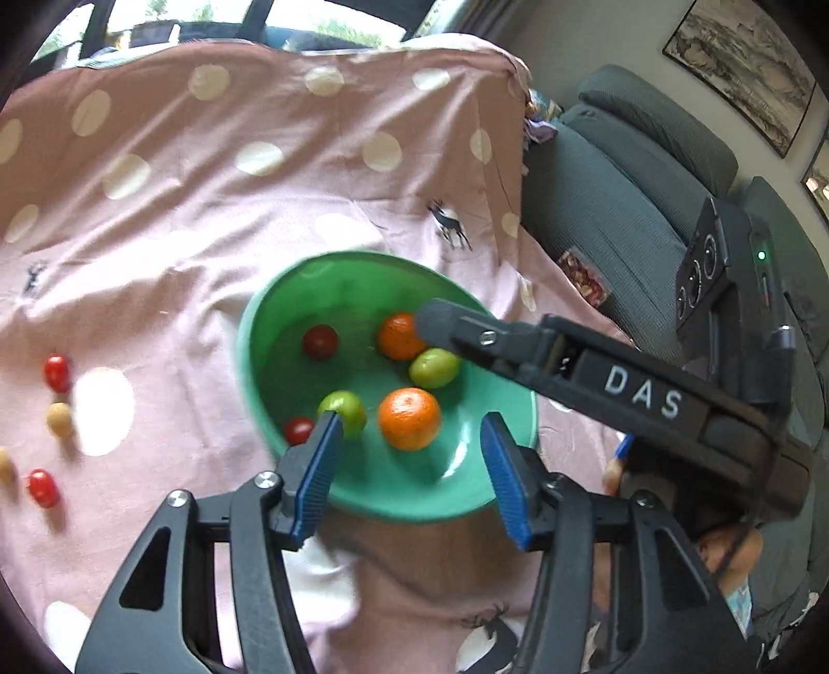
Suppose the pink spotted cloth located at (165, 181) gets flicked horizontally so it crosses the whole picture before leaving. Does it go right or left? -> right
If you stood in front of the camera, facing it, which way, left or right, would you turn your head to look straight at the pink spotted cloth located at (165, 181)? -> right
